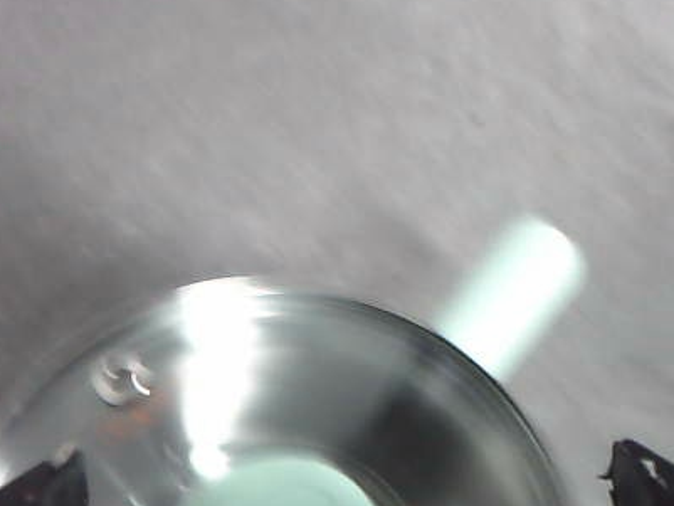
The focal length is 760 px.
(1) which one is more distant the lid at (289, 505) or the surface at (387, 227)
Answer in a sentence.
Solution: It's the surface at (387, 227).
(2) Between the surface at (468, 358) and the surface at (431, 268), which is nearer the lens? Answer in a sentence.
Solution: The surface at (468, 358) sits closer.
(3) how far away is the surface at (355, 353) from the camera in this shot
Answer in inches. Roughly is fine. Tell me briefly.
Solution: About 9in.
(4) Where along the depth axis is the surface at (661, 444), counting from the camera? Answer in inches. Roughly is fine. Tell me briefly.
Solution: 15in, roughly.
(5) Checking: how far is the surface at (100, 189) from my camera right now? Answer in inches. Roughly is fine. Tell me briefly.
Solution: Maybe 16in.
